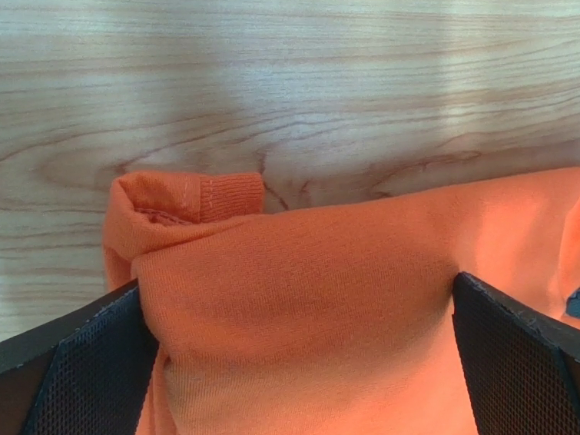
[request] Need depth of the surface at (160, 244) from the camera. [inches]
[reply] 5.0 inches.
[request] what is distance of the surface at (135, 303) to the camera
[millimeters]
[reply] 125 millimeters.
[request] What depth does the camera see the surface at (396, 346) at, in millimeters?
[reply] 140 millimeters.
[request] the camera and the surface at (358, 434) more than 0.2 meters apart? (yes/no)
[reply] No.
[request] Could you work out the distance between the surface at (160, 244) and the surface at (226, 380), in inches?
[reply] 1.5 inches.
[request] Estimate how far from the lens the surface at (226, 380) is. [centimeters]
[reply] 12.2 centimeters.
